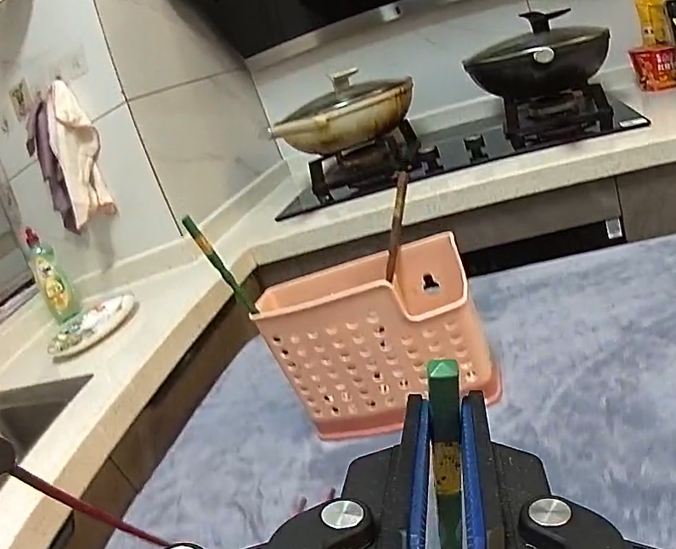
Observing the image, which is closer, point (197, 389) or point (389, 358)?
point (389, 358)

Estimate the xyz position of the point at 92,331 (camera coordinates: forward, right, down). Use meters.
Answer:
(0.893, -0.459, 0.100)

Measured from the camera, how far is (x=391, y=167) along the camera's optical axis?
1.10 m

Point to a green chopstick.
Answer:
[449, 527]

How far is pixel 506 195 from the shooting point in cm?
82.8

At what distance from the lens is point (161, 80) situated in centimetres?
106.2

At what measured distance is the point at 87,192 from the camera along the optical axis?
1.01 meters

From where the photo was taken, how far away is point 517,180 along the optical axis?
2.662 ft

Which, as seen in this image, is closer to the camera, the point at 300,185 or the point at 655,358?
the point at 655,358

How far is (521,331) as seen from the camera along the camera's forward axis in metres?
0.52

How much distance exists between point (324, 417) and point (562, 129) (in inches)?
29.87

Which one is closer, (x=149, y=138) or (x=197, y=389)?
(x=197, y=389)

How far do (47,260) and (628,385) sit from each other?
113.6cm

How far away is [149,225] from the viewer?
106.0cm

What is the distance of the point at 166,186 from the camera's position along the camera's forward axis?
1.03 m

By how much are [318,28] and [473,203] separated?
0.74 m

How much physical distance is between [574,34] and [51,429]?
1.09 metres

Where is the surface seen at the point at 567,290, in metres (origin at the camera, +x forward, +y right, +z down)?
(0.552, 0.256, 0.018)
